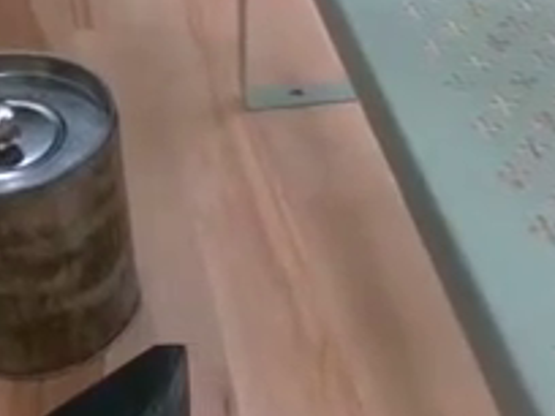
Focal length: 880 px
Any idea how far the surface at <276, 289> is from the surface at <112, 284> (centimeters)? 7 centimeters
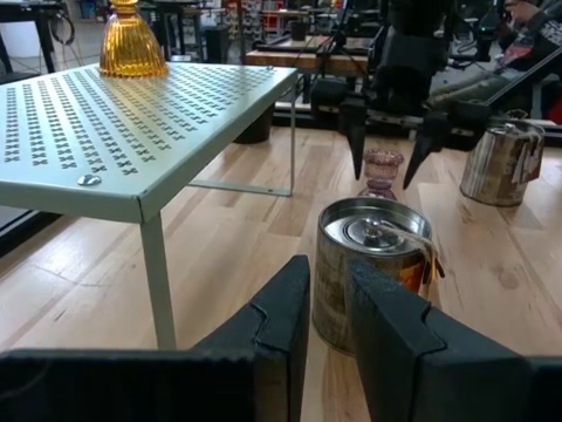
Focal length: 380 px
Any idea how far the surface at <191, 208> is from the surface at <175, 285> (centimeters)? 14 centimeters
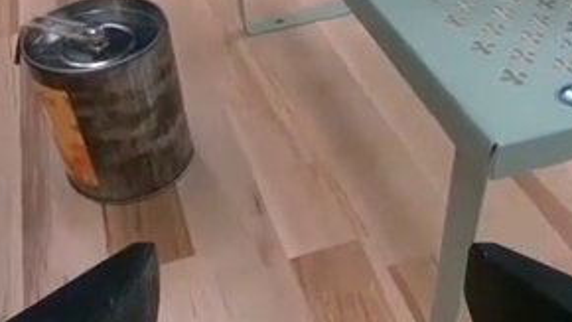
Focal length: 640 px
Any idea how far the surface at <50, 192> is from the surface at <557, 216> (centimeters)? 28 centimeters
